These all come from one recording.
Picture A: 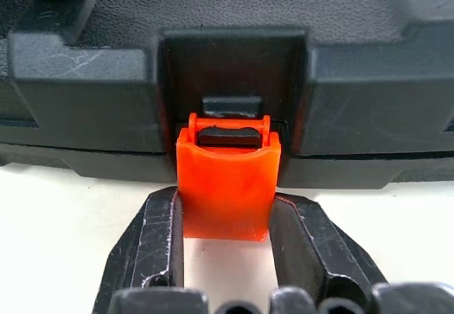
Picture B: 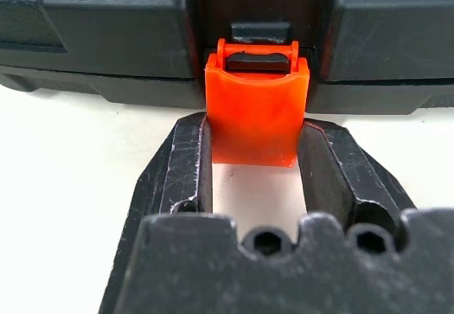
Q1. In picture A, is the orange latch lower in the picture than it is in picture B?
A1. Yes.

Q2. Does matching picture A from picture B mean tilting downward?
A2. No.

